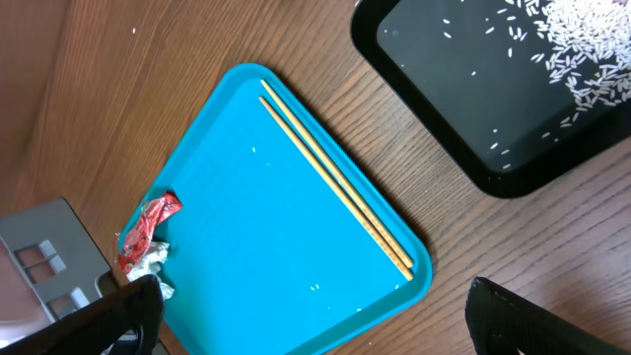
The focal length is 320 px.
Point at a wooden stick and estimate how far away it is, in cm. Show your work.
Position in the image: (312, 143)
Edges: (261, 80), (411, 265)
Apparent size = sqrt((411 - 261)**2 + (265 - 80)**2) = 238 px
Actual size ~ 24.3 cm
Distance from the camera = focal length * actual size / apparent size = 320 * 24.3 / 238 = 32.7 cm
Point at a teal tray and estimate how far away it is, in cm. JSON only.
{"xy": [283, 276], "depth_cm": 39.2}
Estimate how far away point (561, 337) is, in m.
0.06
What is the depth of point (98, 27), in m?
0.43
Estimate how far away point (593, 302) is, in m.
0.26
